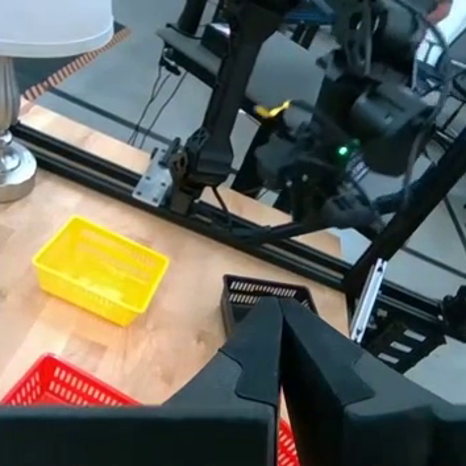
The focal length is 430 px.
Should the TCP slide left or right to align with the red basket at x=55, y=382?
left
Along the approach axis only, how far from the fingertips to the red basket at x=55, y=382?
approx. 28.5 centimetres
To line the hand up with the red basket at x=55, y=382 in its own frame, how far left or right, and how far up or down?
left: 21.1 centimetres and down: 24.7 centimetres
